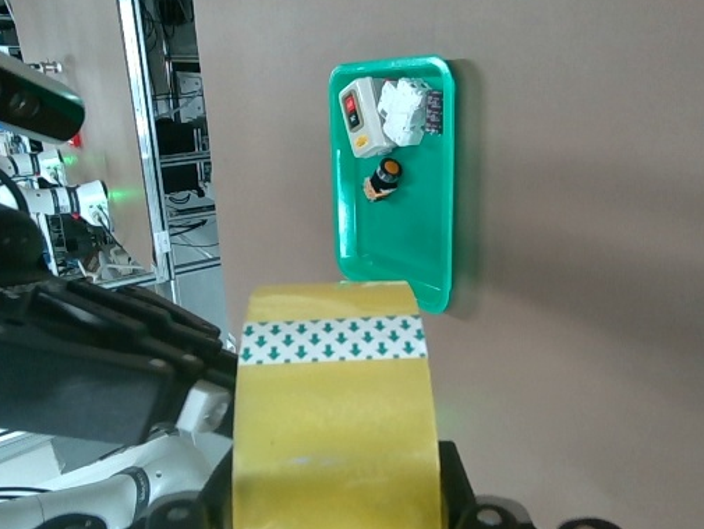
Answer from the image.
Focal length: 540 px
Relative to the camera, point [484, 88] sits at a depth of 626 mm.
Point [271, 268] appears at a camera distance of 1218 mm.
The distance of the tape at [338, 423] from point [484, 88] is about 580 mm.
By my estimate, point [480, 307] is 705 mm from the camera.
